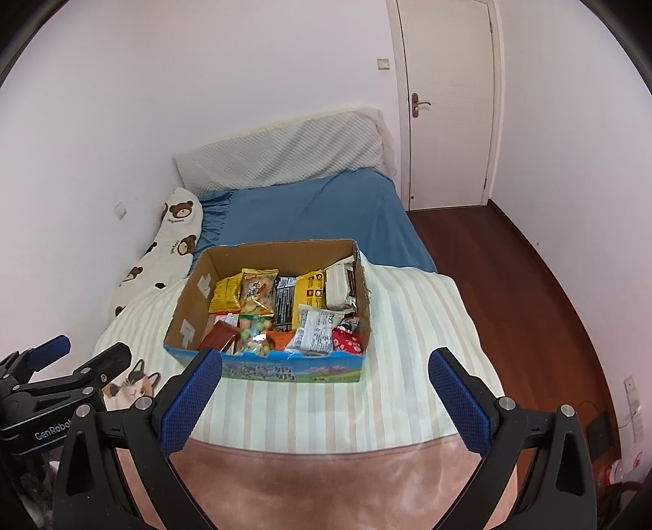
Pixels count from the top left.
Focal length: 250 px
The distance between the lens and the black bar seen at [284, 302] is 491 millimetres.
The Euclidean distance from the colourful candy bag seen at [255, 334] to the red packet seen at [346, 341] measures 173 millimetres.
In this image, the depth of the colourful candy bag seen at [255, 334] is roughly 449 millimetres.
The camera is separated from the white-grey packet seen at [314, 330] by 422 millimetres.
Along the optical axis, point [144, 169] lies beyond the open cardboard box seen at [192, 302] by 720 millimetres.
Relative to the camera, the striped quilt seen at [326, 408] sits at a depth of 401 millimetres.
Of the yellow bag seen at [226, 292] and the red packet seen at [346, 341], the more remote from the camera is the yellow bag.
The distance from the white-grey packet seen at [314, 330] to the striped quilt seen at [326, 408] is 145 millimetres.
